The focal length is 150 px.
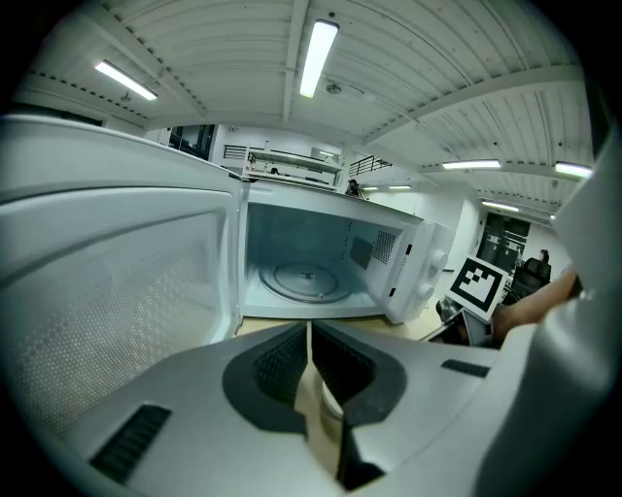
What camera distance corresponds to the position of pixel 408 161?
3316 millimetres

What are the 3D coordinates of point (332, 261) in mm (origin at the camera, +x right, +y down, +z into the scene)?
(81, 40, 522)

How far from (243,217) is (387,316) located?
15.11 inches

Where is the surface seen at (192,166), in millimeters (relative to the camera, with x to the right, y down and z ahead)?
(-82, -59, 78)

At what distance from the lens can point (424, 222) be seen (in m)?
0.256

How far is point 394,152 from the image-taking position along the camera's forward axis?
3187 mm

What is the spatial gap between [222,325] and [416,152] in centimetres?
457.1

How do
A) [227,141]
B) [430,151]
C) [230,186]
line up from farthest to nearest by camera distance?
[227,141], [430,151], [230,186]

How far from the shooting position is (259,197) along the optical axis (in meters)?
0.194

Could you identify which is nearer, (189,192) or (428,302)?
(189,192)

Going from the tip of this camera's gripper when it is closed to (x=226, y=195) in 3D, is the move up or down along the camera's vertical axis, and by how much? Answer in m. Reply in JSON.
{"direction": "up", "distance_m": 0.112}

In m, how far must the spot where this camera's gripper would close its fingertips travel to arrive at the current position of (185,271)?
0.119

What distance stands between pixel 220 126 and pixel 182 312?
7.094m

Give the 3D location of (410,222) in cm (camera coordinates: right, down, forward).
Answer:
(19.7, -5.5, 25.5)

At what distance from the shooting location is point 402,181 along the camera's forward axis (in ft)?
15.562

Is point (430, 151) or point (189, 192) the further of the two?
point (430, 151)

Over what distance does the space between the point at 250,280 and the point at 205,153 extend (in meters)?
6.765

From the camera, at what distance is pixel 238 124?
252.3 centimetres

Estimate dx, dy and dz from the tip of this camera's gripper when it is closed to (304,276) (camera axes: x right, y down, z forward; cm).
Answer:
(-2.3, 1.6, 28.4)

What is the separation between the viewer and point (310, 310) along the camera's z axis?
282mm

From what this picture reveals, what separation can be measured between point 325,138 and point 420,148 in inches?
87.90

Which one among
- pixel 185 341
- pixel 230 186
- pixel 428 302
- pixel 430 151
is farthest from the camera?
pixel 430 151

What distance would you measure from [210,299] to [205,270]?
0.042m

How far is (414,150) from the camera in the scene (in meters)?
2.740

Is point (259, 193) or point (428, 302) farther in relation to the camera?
point (428, 302)

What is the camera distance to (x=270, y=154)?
8.036 feet

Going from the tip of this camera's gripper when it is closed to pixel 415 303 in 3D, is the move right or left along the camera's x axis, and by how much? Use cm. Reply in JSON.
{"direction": "right", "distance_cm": 24.1}
